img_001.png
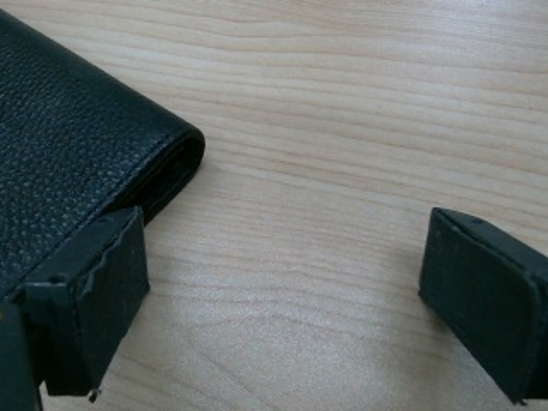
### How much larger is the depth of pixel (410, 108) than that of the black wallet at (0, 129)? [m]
~0.035 metres.

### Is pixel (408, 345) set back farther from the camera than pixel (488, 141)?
No.

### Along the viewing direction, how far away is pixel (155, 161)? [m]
~0.098 metres.

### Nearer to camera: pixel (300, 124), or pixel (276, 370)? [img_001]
Pixel (276, 370).

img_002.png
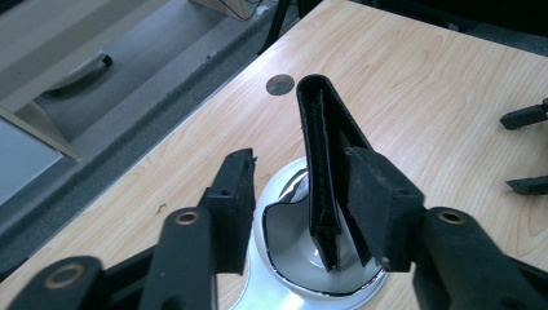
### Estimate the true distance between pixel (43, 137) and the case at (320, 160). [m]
~1.406 metres.

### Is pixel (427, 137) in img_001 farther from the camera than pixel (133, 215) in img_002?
No.

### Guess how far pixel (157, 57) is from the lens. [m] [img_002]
~1.566 metres.

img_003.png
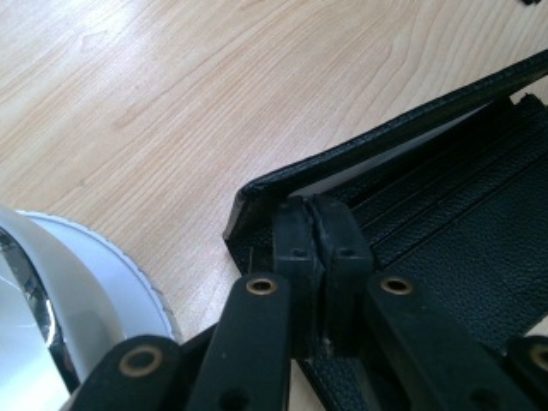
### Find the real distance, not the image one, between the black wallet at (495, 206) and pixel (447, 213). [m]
~0.024 metres.

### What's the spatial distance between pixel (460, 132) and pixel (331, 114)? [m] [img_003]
~0.067 metres.

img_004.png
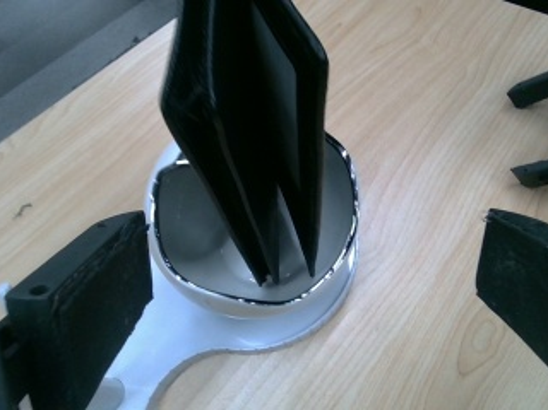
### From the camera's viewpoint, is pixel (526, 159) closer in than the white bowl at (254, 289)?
No.

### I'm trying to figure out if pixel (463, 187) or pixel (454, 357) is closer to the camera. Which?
Pixel (454, 357).

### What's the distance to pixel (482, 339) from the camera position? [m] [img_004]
~0.254 metres.

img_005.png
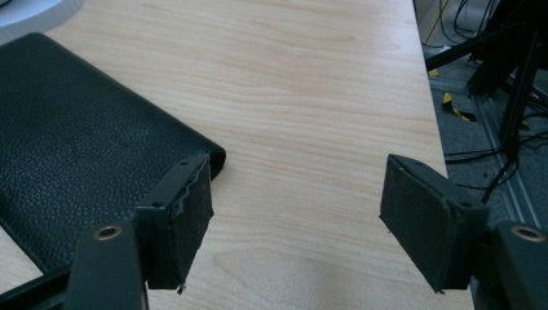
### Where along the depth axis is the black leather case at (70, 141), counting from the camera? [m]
~0.147 metres.

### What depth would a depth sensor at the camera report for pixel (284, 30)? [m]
~0.263 metres.

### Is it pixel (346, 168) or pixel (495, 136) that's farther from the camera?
Pixel (495, 136).

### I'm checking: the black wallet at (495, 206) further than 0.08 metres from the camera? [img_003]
Yes.

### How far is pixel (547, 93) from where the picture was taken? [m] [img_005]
~1.011 metres.

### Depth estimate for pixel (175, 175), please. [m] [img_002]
~0.422 metres.

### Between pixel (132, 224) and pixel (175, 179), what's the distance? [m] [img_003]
~0.031 metres.

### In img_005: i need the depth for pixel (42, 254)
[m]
~0.116 metres.

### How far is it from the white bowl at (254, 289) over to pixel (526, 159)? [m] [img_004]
~0.260 metres.

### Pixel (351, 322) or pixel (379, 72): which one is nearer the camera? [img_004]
Pixel (351, 322).

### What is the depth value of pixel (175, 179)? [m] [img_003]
~0.188 metres.

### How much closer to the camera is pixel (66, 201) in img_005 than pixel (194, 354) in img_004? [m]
0.129 metres.

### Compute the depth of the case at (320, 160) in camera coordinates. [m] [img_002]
~0.124 metres.

